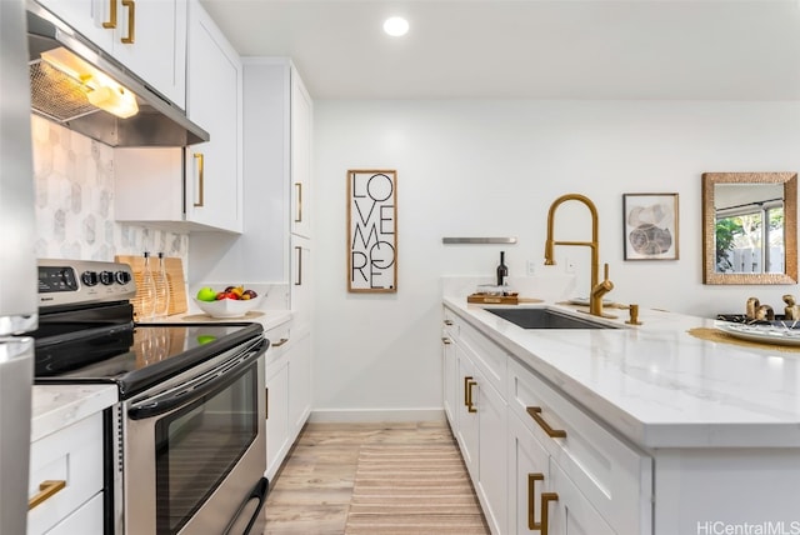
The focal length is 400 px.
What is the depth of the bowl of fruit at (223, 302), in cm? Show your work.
Opposite edges: (195, 301), (259, 299)
Actual size ≈ 31.6 cm
Size in the image = √((259 - 195)² + (301 - 299)²) = 64 px
Depth = focal length · actual size / size in the image = 400 · 31.6 / 64 = 197.5 cm
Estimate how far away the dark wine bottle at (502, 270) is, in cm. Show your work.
Opposite edges: (502, 250), (502, 286)
Actual size ≈ 25.7 cm
Size in the image = 286 - 250 = 36 px
Depth = focal length · actual size / size in the image = 400 · 25.7 / 36 = 285.6 cm
